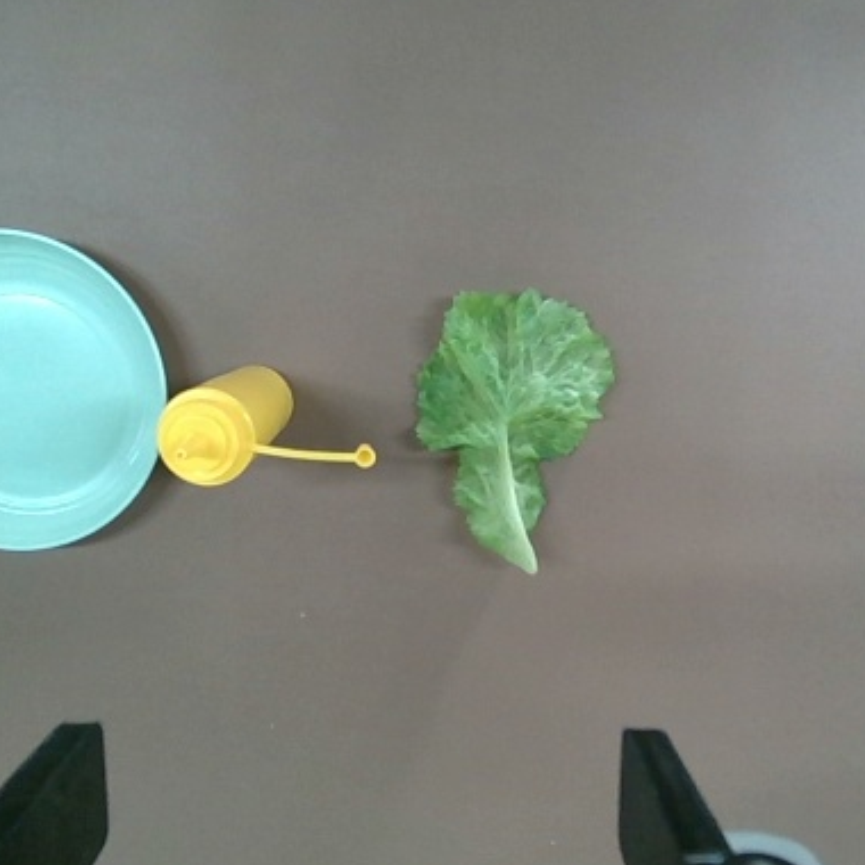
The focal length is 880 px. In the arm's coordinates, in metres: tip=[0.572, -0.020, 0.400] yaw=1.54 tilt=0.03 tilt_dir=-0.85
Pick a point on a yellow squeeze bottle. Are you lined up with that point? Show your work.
Yellow squeeze bottle: at (224, 424)
Going straight down, the gripper lands at: (420, 438)
Error right in the picture ≈ -0.089 m
Error up in the picture ≈ 0.028 m
Picture right, in the arm's axes = (cos(yaw), sin(yaw)) = (cos(1.54), sin(1.54)) = (0.031, 1.000)
Picture up, in the arm's axes = (-sin(yaw), cos(yaw)) = (-1.000, 0.031)
Move = error right * picture right + error up * picture up = -0.089 * (0.031, 1.000) + 0.028 * (-1.000, 0.031) = (-0.031, -0.088) m
New position = tip + move = (0.572, -0.020) + (-0.031, -0.088) = (0.541, -0.108) m
Distance to move = sqrt((-0.031)^2 + (-0.088)^2) = 0.093 m
Lined up (within 0.02 m)? 0.093 >= 0.02, so no
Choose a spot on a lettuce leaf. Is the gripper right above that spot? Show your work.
Lettuce leaf: at (517, 379)
Going straight down, the gripper lands at: (420, 438)
Error right in the picture ≈ 0.060 m
Error up in the picture ≈ 0.037 m
Picture right, in the arm's axes = (cos(yaw), sin(yaw)) = (cos(1.54), sin(1.54)) = (0.031, 1.000)
Picture up, in the arm's axes = (-sin(yaw), cos(yaw)) = (-1.000, 0.031)
Move = error right * picture right + error up * picture up = 0.060 * (0.031, 1.000) + 0.037 * (-1.000, 0.031) = (-0.035, 0.061) m
New position = tip + move = (0.572, -0.020) + (-0.035, 0.061) = (0.537, 0.041) m
Distance to move = sqrt((-0.035)^2 + 0.061^2) = 0.070 m
Lined up (within 0.02 m)? 0.070 >= 0.02, so no
